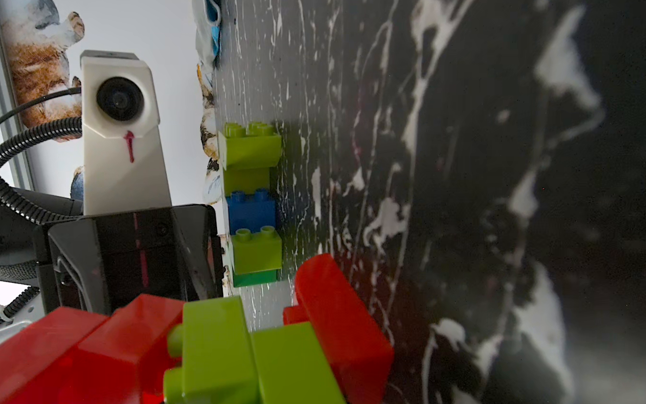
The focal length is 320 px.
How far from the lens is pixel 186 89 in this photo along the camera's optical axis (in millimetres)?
703

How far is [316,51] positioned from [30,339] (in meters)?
0.12

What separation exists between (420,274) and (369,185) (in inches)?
1.07

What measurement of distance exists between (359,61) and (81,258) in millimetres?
139

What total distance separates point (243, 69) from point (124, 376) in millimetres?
236

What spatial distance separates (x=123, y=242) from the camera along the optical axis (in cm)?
15.3

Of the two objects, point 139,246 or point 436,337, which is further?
point 139,246

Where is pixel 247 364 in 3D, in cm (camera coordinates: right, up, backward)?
(-1.8, -3.7, -7.3)

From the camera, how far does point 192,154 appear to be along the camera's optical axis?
723 millimetres

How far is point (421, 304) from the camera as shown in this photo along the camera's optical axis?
75 millimetres

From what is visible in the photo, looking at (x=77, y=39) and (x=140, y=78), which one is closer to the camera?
(x=140, y=78)

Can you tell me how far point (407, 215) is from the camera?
0.256 ft

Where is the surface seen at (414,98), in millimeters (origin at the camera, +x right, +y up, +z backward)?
(18, 19, -73)

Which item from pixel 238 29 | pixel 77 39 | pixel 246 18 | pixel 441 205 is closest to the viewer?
pixel 441 205

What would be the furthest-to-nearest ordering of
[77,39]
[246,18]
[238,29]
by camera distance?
[77,39], [238,29], [246,18]

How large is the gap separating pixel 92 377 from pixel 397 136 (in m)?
0.10

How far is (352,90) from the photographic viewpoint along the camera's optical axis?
0.10 meters

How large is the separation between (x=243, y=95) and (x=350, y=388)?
24.0 cm

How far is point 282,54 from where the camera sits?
15.8 cm

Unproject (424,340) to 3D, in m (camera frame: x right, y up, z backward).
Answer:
(0.022, -0.029, -0.075)

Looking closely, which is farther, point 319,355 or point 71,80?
point 71,80

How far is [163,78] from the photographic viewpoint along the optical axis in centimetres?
68.3

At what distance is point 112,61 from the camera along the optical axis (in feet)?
0.44
